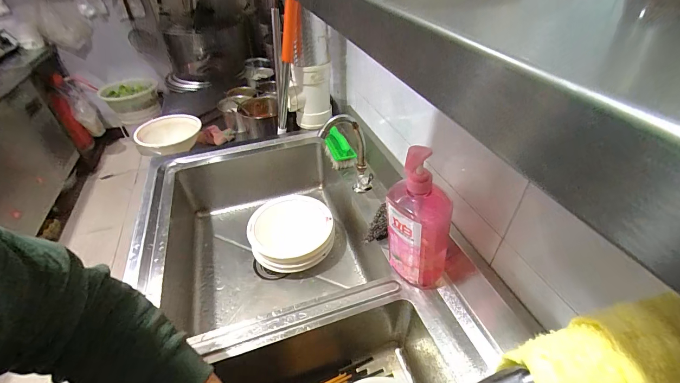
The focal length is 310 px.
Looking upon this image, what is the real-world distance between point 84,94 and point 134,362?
265.4 cm

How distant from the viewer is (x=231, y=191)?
94.5cm

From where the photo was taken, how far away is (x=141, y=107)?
219.8 cm

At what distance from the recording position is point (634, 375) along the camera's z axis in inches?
4.02

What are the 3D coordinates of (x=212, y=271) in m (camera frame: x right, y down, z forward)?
(-0.326, 0.205, 0.801)

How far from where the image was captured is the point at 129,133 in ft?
7.75

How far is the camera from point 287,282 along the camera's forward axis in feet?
2.53

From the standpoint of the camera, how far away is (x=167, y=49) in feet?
7.00

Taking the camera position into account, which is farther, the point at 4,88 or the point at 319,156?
the point at 4,88

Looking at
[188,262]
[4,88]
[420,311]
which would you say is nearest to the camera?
[420,311]

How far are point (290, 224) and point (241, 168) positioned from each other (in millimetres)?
241

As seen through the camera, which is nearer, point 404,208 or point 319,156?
point 404,208

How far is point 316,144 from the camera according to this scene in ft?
3.04

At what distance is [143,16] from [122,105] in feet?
2.08

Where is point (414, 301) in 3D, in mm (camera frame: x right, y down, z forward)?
(128, 189, 538)

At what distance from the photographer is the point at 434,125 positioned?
0.62m

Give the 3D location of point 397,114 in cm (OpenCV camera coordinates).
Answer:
(17.9, -24.0, 97.4)

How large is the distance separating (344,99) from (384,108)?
0.601ft

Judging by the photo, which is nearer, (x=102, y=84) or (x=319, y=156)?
(x=319, y=156)

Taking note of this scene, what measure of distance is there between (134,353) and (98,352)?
0.03 meters

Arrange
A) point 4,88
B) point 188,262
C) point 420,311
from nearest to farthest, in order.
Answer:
point 420,311, point 188,262, point 4,88

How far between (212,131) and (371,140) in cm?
61.7

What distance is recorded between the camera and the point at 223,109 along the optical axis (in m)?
1.13
